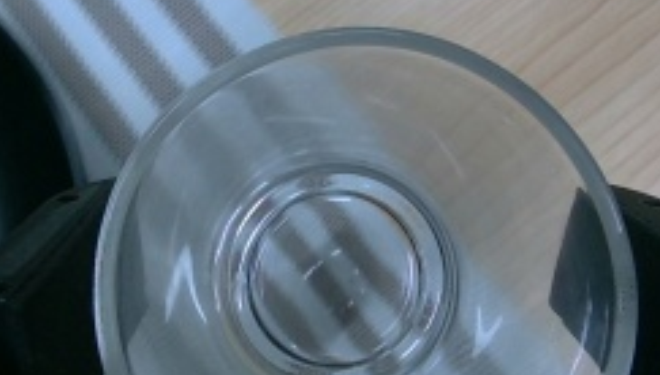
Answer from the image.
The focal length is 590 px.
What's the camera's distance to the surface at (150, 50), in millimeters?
~205 millimeters
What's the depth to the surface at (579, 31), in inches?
~7.9 inches
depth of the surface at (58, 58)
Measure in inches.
~8.2 inches
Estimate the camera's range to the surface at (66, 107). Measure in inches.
~8.0 inches
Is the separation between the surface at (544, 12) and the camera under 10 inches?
Yep
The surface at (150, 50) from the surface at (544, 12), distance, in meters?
~0.135 meters
